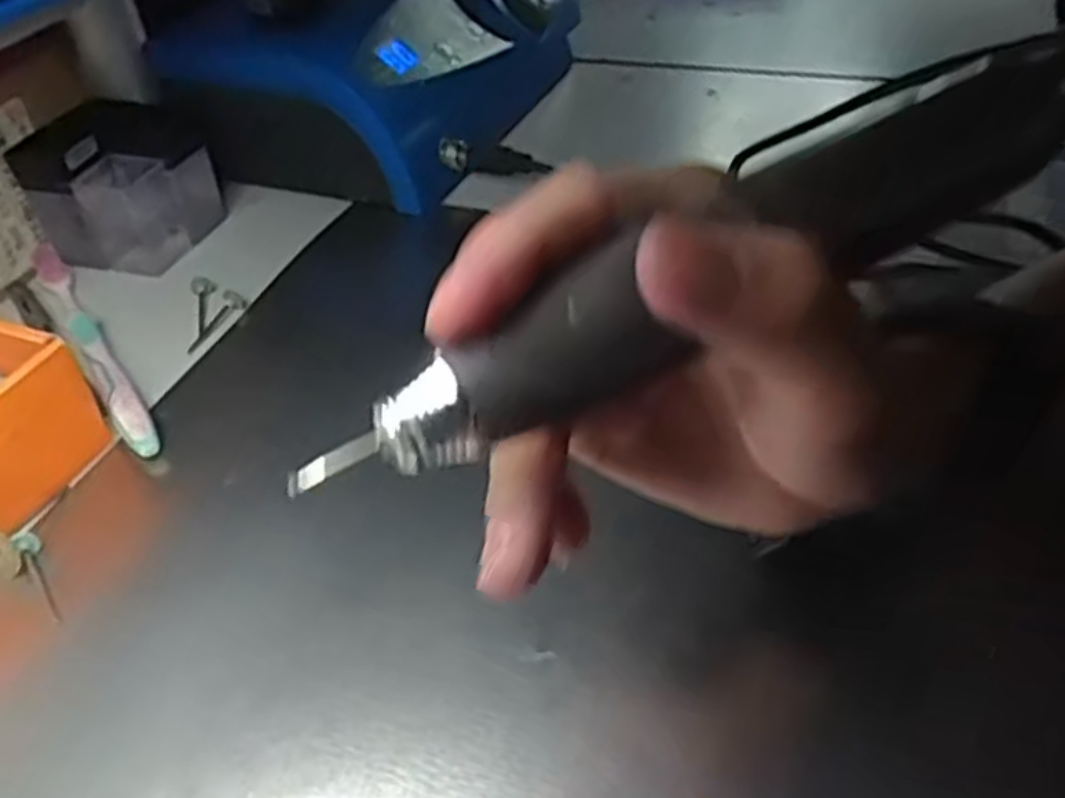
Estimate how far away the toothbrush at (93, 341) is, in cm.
41.1
